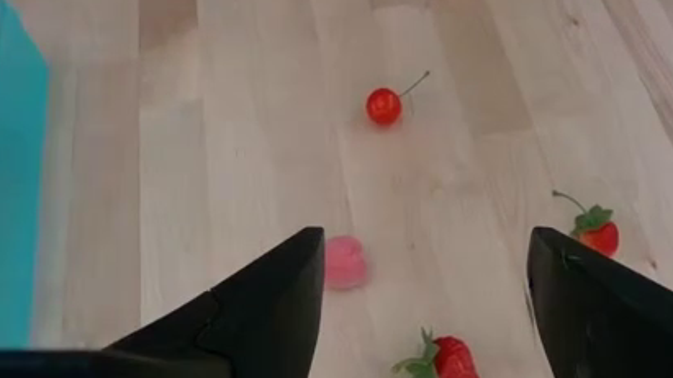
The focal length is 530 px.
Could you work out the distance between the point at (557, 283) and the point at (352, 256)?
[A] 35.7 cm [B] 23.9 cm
B
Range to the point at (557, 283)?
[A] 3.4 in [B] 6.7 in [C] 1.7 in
A
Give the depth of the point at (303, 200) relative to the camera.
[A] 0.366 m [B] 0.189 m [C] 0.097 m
A
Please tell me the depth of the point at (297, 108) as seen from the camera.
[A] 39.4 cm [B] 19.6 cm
A
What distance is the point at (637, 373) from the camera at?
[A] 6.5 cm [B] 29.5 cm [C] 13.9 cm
A
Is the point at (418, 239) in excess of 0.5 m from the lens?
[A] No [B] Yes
A
